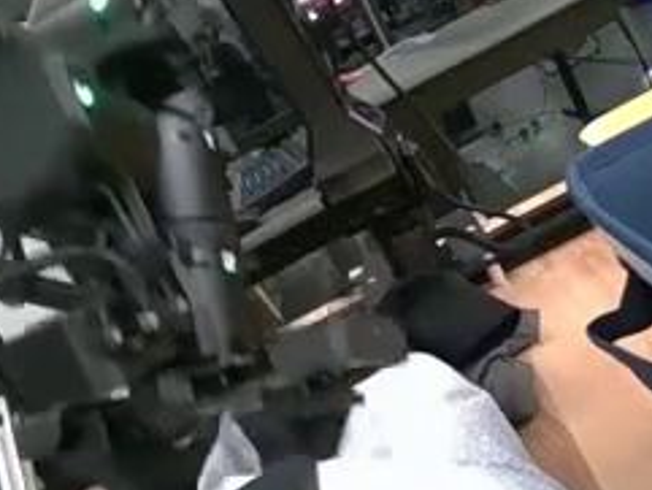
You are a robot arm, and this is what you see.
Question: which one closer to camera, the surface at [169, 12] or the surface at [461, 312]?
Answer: surface at [169, 12]

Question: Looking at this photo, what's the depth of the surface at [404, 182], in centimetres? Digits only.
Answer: 74.8

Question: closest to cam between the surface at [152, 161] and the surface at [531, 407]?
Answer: surface at [152, 161]

